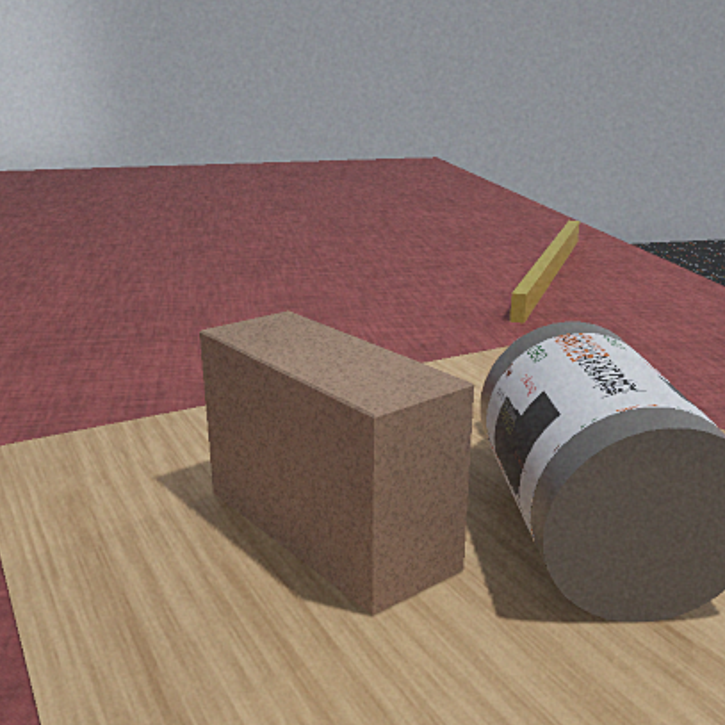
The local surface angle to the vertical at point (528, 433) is 26 deg.
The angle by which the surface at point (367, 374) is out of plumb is 90 deg.
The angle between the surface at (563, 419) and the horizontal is 42 deg.
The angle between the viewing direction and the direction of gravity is 70 deg.
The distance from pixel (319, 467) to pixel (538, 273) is 37 cm.
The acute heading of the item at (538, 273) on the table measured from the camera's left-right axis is 69 deg.
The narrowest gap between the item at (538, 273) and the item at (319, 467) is 25 cm.
